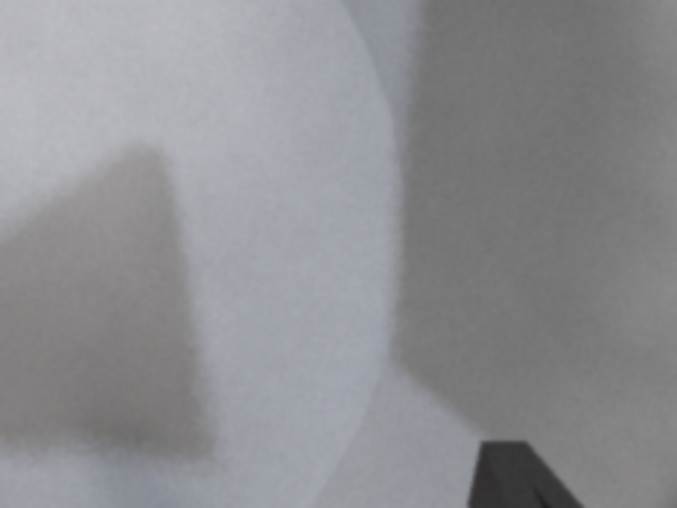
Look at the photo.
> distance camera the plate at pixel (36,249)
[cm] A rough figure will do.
~21 cm
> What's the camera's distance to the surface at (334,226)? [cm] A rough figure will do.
~20 cm
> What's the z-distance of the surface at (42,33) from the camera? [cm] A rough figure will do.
~21 cm
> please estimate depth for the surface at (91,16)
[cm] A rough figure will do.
~21 cm
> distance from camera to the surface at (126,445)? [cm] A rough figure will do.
~20 cm
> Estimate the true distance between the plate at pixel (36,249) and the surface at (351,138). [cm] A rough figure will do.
~5 cm
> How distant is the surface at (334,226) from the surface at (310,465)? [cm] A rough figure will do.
~4 cm
